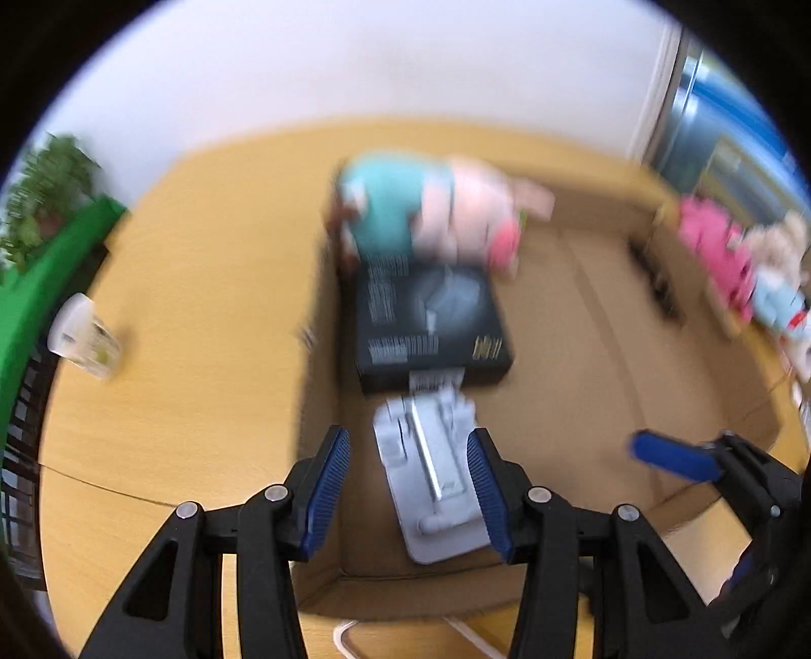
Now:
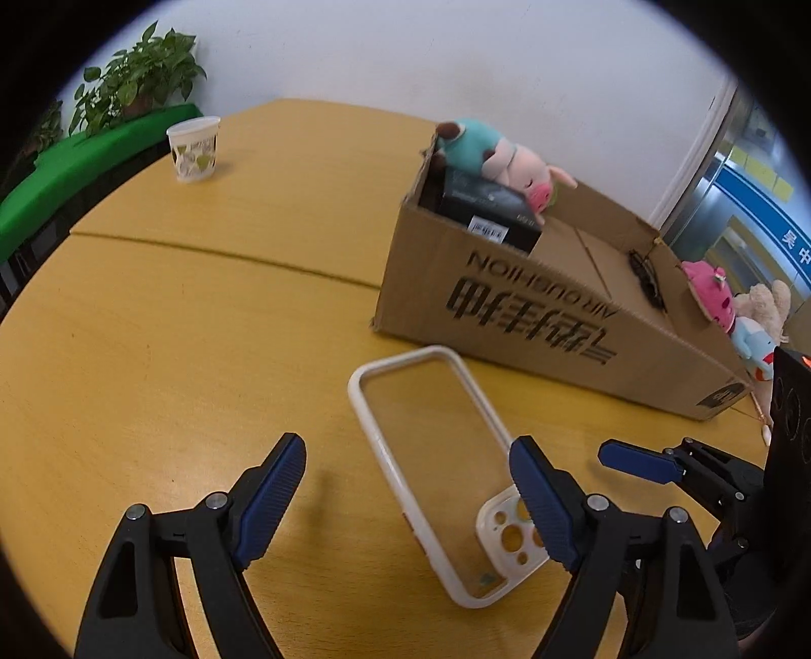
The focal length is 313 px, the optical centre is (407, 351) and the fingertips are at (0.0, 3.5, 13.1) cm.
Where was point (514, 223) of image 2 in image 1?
[471, 365]
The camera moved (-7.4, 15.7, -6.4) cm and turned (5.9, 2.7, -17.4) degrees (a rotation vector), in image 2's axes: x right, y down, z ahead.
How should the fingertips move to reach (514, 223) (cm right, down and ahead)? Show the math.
In image 1: (471, 365)
Lens distortion: too large to triangulate
Depth: about 26.3 cm
Right of the camera: about 10.1 cm
Down from the camera: about -12.0 cm
Offset = (right, down, depth) - fingertips = (10.1, -12.0, 26.3) - (0.0, 3.5, 13.1) = (10.1, -15.5, 13.2) cm
Is that point where the fingertips would close? no
